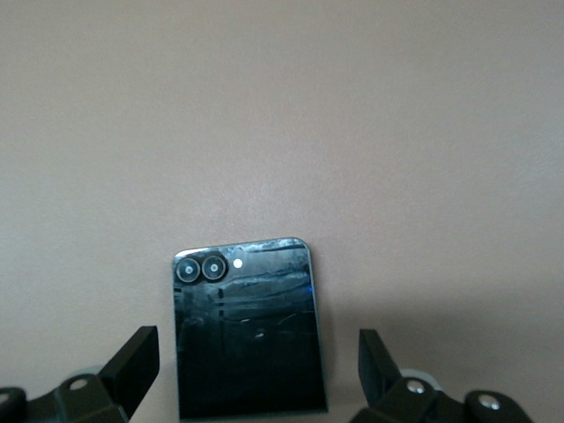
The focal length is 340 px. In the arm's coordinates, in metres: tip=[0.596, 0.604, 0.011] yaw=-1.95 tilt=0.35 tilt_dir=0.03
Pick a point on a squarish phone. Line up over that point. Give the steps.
Squarish phone: at (247, 330)
Going straight down, the gripper lands at: (261, 336)
Error right in the image ≈ -0.006 m
Error up in the image ≈ 0.003 m
Image right, in the arm's axes = (cos(yaw), sin(yaw)) = (cos(-1.95), sin(-1.95)) = (-0.370, -0.929)
Image up, in the arm's axes = (-sin(yaw), cos(yaw)) = (0.929, -0.370)
Move = error right * image right + error up * image up = -0.006 * (-0.370, -0.929) + 0.003 * (0.929, -0.370) = (0.005, 0.004) m
Target = tip + move = (0.596, 0.604) + (0.005, 0.004) = (0.601, 0.608) m
Length of the move = sqrt(0.005^2 + 0.004^2) = 0.006 m
Lined up before the move (within 0.02 m)? 0.006 < 0.02, so yes
